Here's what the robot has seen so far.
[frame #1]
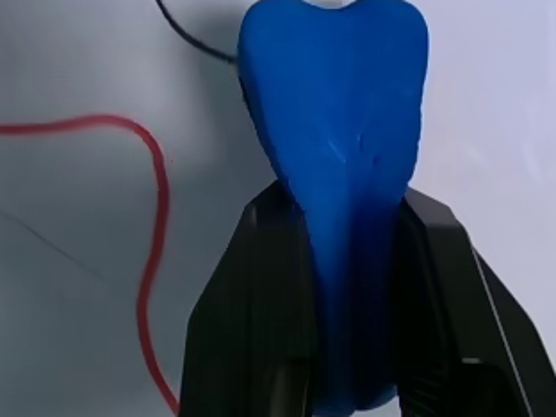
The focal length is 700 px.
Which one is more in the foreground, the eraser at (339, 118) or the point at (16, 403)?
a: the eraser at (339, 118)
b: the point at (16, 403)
a
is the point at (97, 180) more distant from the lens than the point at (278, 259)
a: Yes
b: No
a
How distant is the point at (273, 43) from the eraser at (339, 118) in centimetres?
1.6 centimetres
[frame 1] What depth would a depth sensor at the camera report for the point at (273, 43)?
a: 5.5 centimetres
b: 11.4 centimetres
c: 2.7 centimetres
b
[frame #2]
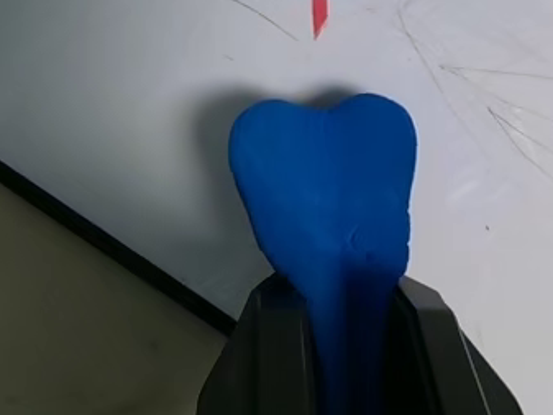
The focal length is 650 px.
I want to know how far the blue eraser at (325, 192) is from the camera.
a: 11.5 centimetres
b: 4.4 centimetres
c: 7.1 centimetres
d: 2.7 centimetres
a
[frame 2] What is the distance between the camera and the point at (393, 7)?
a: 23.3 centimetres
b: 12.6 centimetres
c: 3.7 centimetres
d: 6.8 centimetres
b
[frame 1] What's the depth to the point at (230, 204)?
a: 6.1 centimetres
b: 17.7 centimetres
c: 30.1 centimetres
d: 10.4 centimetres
b
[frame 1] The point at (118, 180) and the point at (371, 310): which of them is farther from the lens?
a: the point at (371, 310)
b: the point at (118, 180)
b
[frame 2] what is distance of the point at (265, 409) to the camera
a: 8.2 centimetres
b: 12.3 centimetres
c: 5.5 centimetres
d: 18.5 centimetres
a
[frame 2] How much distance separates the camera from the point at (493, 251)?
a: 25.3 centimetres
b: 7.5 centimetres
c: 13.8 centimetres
c
